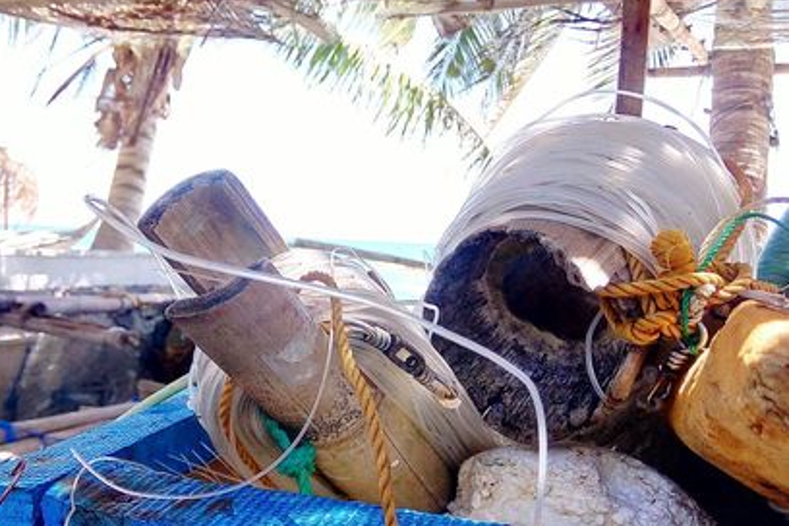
Estimate depth: the yellow rope near (x=672, y=289). In centimetres, please.
Answer:
85.4 cm.
In this picture, how far from the camera is the wooden log near (x=292, y=387), in centimetres?
Answer:
84.1 cm.
